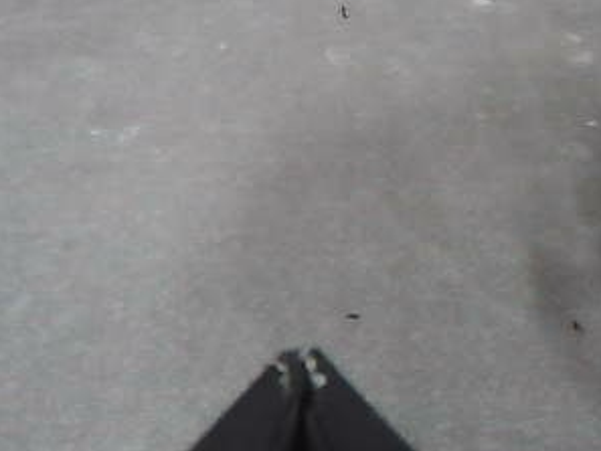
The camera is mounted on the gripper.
the depth at point (438, 130)? Spell it out. Forty centimetres
the depth at point (272, 183)? Spell it out. Thirty-seven centimetres
the depth at point (320, 263)? Spell it out. Thirty-three centimetres
the depth at point (597, 397)? Spell it out. Twenty-eight centimetres
the depth at point (484, 166)? Spell it out. Thirty-eight centimetres
the depth at point (195, 128)? Spell it out. Forty-one centimetres
For this image, determine the depth of point (249, 433). Spell it out. Ten centimetres
I'm wondering how far point (597, 397) is from point (249, 433). Spell it out. Twenty centimetres
